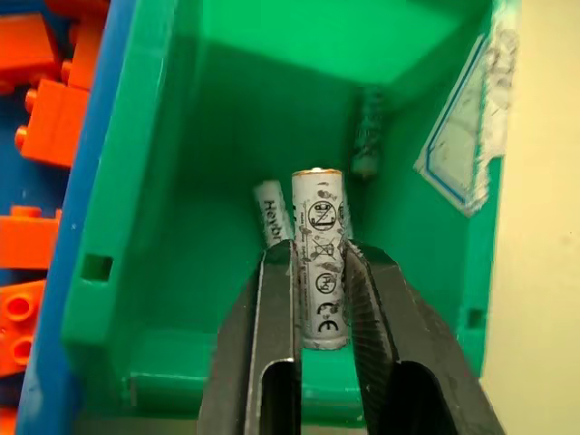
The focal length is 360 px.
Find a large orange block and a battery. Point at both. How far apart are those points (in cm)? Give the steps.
Large orange block: pixel (57, 106), depth ≈ 13.4 cm
Battery: pixel (317, 188), depth ≈ 9.8 cm
Offset in the image plane ≈ 10.1 cm
Depth offset = 13.4 − 9.8 = 3.6 cm
Total distance = √(offset in the image plane² + depth offset²) = √(10.1² + 3.6²) = 10.7 cm
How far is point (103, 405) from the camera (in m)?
0.101
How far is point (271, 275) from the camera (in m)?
0.074
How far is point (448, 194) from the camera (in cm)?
13.0
